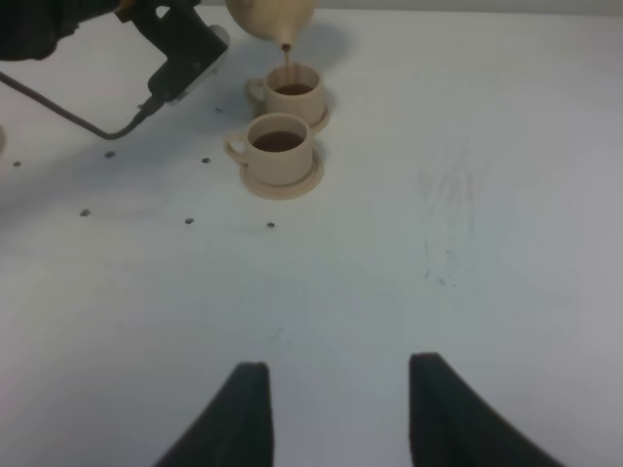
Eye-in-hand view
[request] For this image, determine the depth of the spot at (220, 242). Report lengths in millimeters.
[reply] Around 469mm.
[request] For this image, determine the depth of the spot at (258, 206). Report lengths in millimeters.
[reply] Around 493mm.
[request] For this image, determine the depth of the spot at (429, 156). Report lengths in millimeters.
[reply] Around 525mm.
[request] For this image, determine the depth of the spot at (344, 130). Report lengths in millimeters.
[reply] Around 554mm.
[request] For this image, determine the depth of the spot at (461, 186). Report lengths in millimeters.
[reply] Around 498mm.
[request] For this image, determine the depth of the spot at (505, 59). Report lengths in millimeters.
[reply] Around 618mm.
